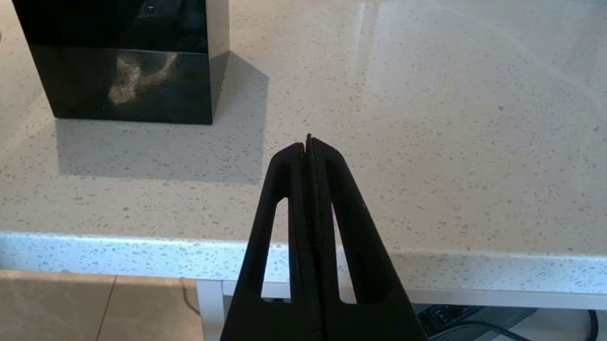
Input: Tell me how far into the scene the surface at (361, 136) sits, measured from the camera.
1) 75 cm
2) 36 cm
Output: 2)
Input: depth of the surface at (94, 314)
1) 197 cm
2) 333 cm
3) 116 cm
4) 565 cm
Output: 3)
Input: How far is the surface at (593, 164) from where the picture was taken?
1) 24 cm
2) 53 cm
3) 16 cm
4) 36 cm
Output: 4)
Input: Now find how far the surface at (226, 273) is from the surface at (593, 164).
1) 28 cm
2) 15 cm
Output: 1)
Input: Find the distance between the surface at (448, 84) and the camera.
1) 25 cm
2) 116 cm
3) 70 cm
4) 42 cm
Output: 4)
Input: From the camera, how far is the surface at (226, 273)?
1) 106 cm
2) 29 cm
3) 15 cm
4) 55 cm
Output: 2)
Input: 20 cm: is the surface at (91, 60) farther than that from the camera?
1) No
2) Yes
Output: 2)
